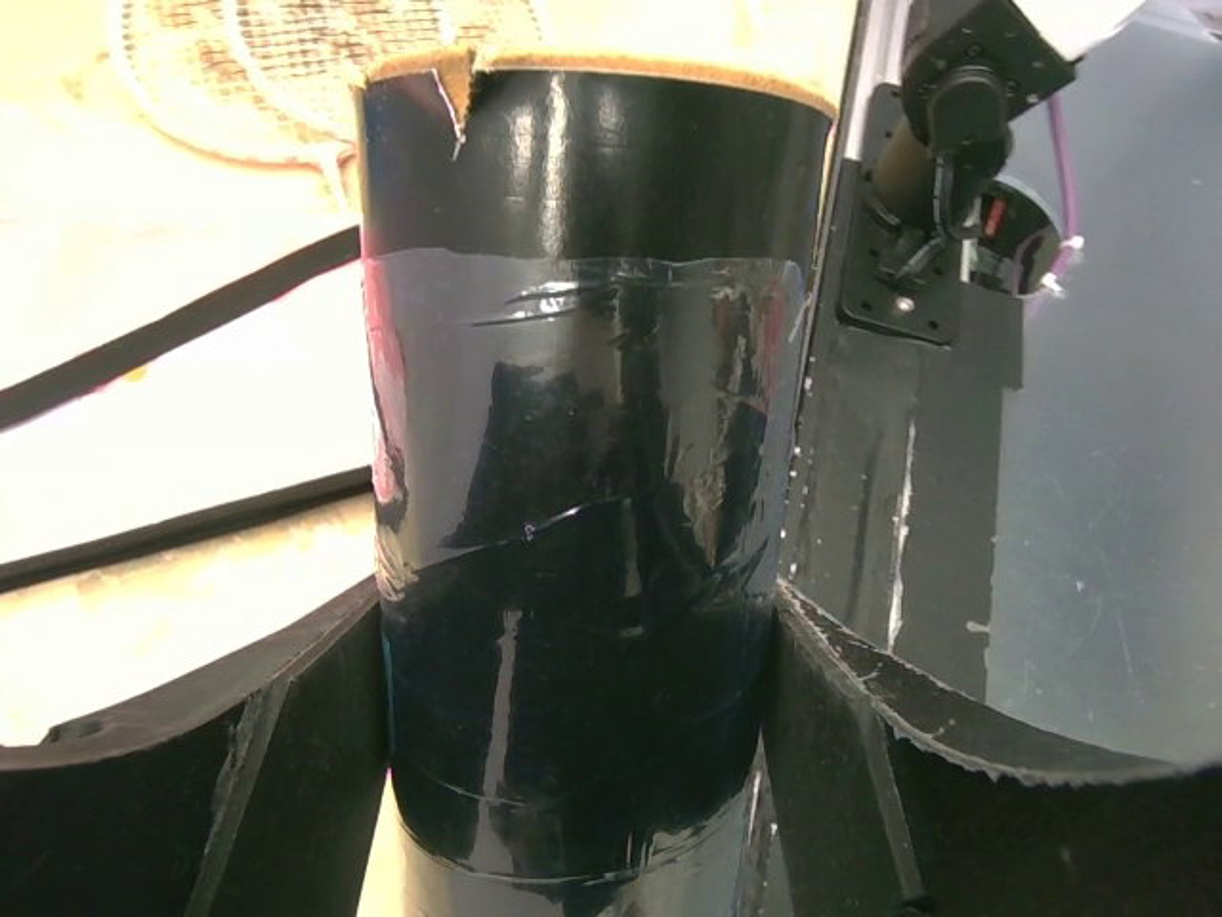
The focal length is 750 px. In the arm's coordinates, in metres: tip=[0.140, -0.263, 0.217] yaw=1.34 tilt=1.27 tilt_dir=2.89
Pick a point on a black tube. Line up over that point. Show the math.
Black tube: at (587, 281)
Where the gripper would land: (582, 587)
Gap right in the picture ≈ -0.003 m
Gap up in the picture ≈ 0.013 m
Picture right, in the arm's axes = (cos(yaw), sin(yaw)) = (cos(1.34), sin(1.34)) = (0.229, 0.973)
Picture up, in the arm's axes = (-sin(yaw), cos(yaw)) = (-0.973, 0.229)
Move = gap right × picture right + gap up × picture up = -0.003 × (0.229, 0.973) + 0.013 × (-0.973, 0.229) = (-0.013, 0.000) m
New position = tip + move = (0.140, -0.263) + (-0.013, 0.000) = (0.127, -0.263) m
Length of the move = √((-0.013)² + 0.000²) = 0.013 m
Already lined up (within 0.02 m)? 0.013 < 0.02, so yes
